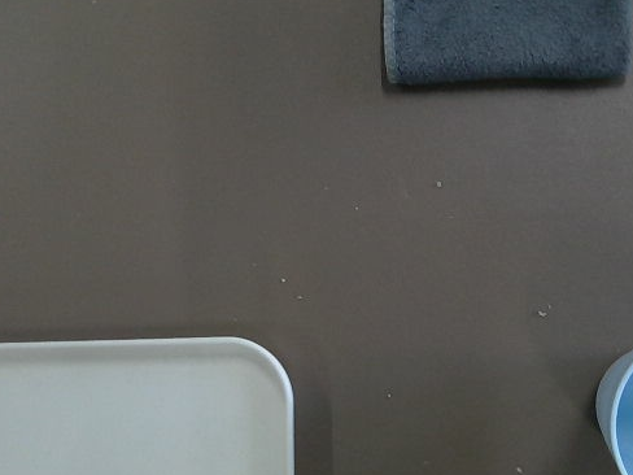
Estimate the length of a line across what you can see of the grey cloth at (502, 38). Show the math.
Actual size ≈ 12.0 cm
Edges: (384, 38), (631, 38)
Apparent size = 631 - 384 = 247 px
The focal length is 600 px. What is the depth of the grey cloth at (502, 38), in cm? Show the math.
Distance = focal length × actual size / apparent size = 600 × 12.0 / 247 = 29.1 cm
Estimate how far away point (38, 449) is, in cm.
33.2
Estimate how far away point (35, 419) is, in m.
0.333
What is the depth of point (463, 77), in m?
0.304
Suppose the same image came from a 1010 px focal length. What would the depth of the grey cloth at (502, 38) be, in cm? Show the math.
Distance = focal length × actual size / apparent size = 1010 × 12.0 / 247 = 49.1 cm
